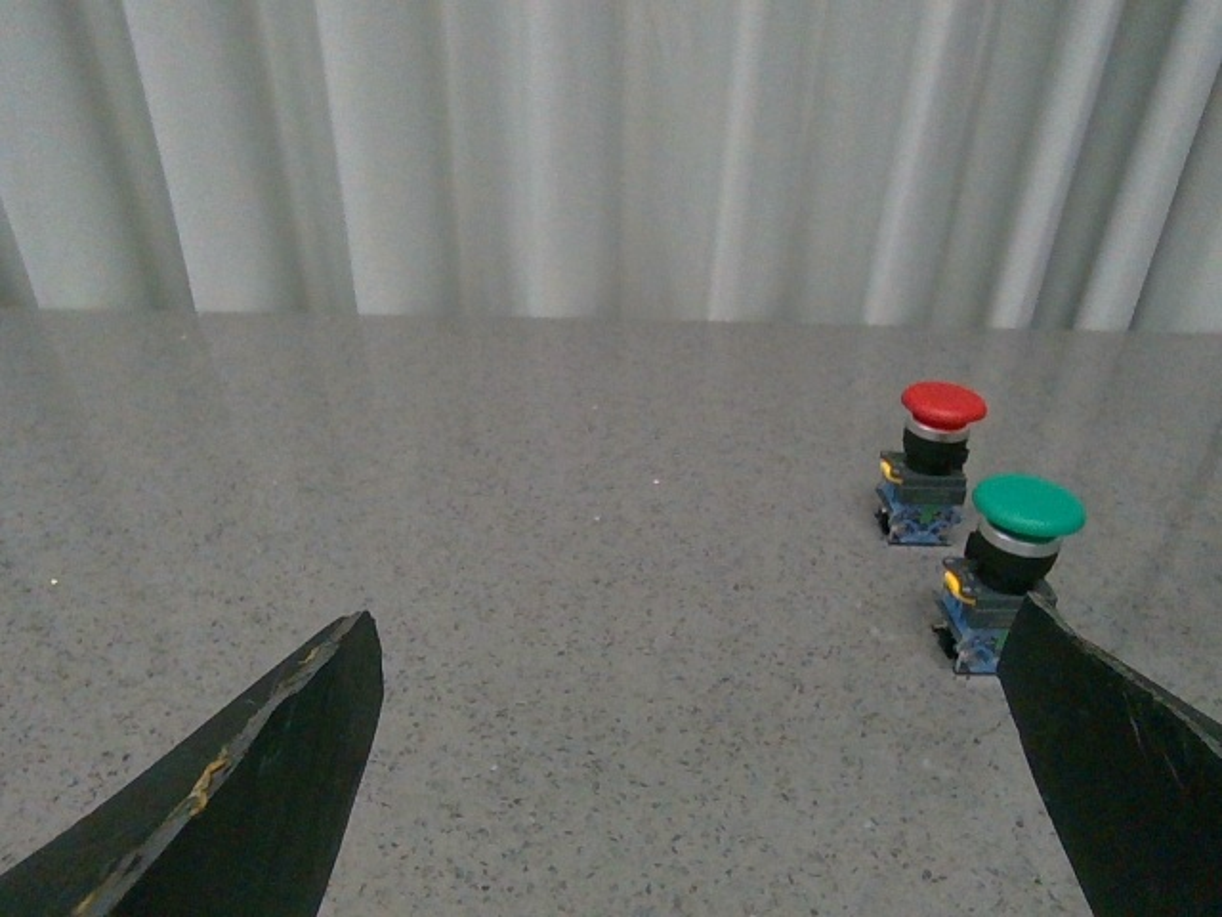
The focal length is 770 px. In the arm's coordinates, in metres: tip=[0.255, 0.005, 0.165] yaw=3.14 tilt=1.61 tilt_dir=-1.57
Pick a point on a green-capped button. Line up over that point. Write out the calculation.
Green-capped button: pixel (1030, 509)
Where the gripper would land: below the image
Offset right in the image ~ 0.145 m
Offset up in the image ~ 0.155 m
Image right, in the arm's axes = (cos(yaw), sin(yaw)) = (cos(3.14), sin(3.14)) = (-1.000, 0.002)
Image up, in the arm's axes = (-sin(yaw), cos(yaw)) = (-0.002, -1.000)
Move = offset right * image right + offset up * image up = 0.145 * (-1.000, 0.002) + 0.155 * (-0.002, -1.000) = (-0.145, -0.155) m
Goal = tip + move = (0.255, 0.005) + (-0.145, -0.155) = (0.110, -0.150) m
Distance to move = sqrt((-0.145)**2 + (-0.155)**2) = 0.212 m
Lined up already (within 0.02 m)? 0.212 >= 0.02, so no
